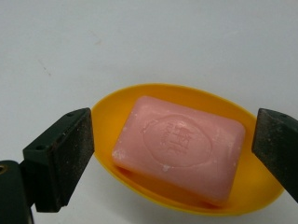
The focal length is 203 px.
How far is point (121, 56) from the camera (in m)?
0.236
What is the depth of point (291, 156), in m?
0.077
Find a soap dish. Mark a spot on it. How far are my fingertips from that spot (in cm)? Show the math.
Where the fingertips would meet: pixel (172, 127), depth ≈ 11.2 cm
Soap dish: pixel (108, 112), depth ≈ 14.8 cm
Forward = object depth − fingertip depth = 14.8 − 11.2 = 3.6 cm
Right of the fingertips ≈ -4.4 cm
Down from the fingertips ≈ -0.8 cm
Total distance = √(forward² + right² + down²) = √(3.6² + (-4.4)² + (-0.8)²) = 5.7 cm
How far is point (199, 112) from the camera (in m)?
0.131
